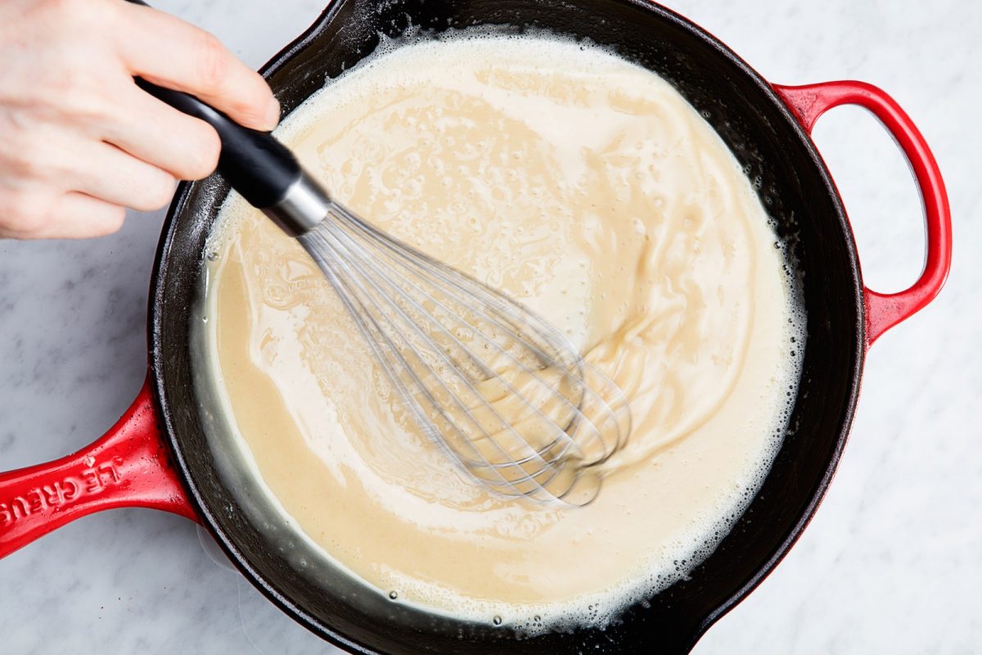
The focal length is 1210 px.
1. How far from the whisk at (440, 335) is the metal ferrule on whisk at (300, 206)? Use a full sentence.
The 3D distance between the metal ferrule on whisk at (300, 206) and the whisk at (440, 335) comes to 13.1 cm.
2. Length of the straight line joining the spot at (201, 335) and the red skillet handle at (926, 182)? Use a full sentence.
The spot at (201, 335) and the red skillet handle at (926, 182) sit about 32.1 cm from each other.
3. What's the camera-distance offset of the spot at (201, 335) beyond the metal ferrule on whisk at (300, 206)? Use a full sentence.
Relative to the metal ferrule on whisk at (300, 206), the spot at (201, 335) is further back by 13.0 cm.
